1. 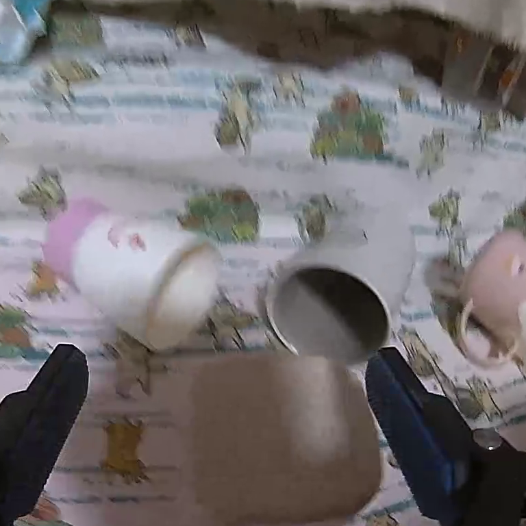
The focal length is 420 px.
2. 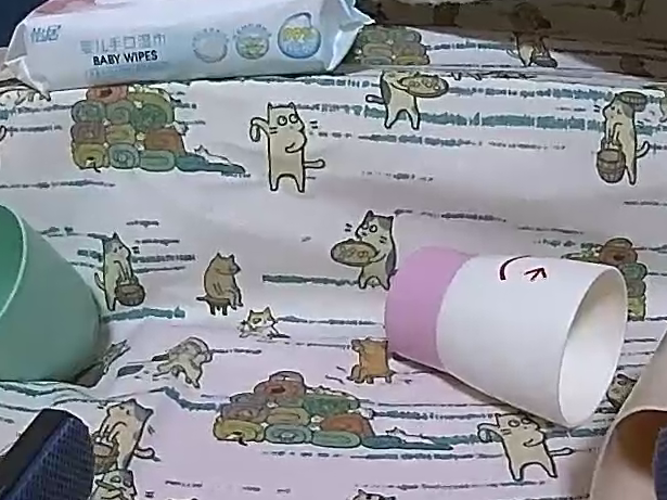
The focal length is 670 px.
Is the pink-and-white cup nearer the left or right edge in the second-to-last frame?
Left.
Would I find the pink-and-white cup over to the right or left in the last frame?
Right.
